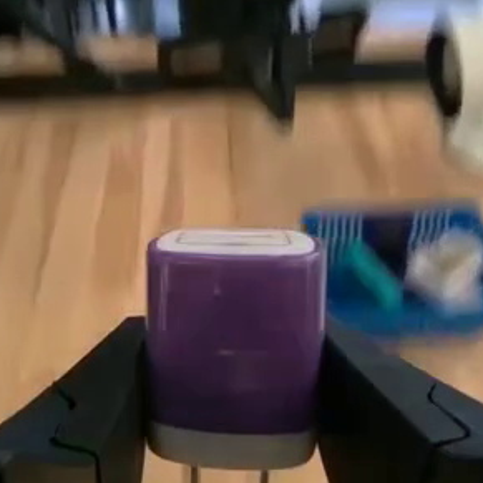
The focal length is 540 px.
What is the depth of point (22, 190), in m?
0.59
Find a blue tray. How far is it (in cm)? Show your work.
Position in the image: (414, 226)
Endpoints: (412, 210), (418, 336)
Span in the image = √((418 - 412)² + (336 - 210)²) = 126 px
Physical span ≈ 10.6 cm
Depth = focal length · physical span / span in the image = 540 · 10.6 / 126 = 45.4 cm
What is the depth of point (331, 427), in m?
0.09
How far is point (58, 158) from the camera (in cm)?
62.7
